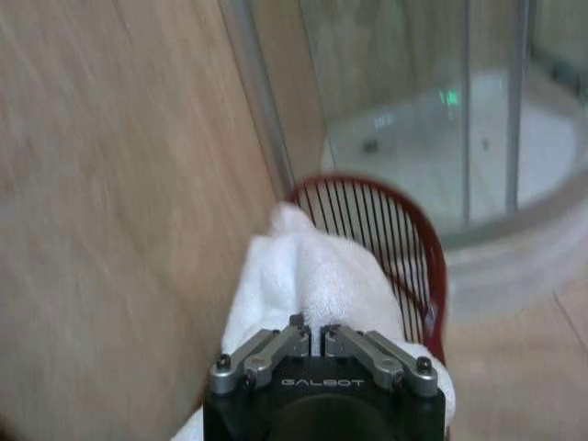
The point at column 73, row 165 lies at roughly 230 mm from the camera.
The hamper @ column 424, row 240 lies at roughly 355 mm from the camera.
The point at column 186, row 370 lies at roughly 318 mm from the camera.
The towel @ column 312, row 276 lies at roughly 198 mm from the camera.
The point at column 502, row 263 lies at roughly 628 mm from the camera.
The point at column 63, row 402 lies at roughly 209 mm from the camera.
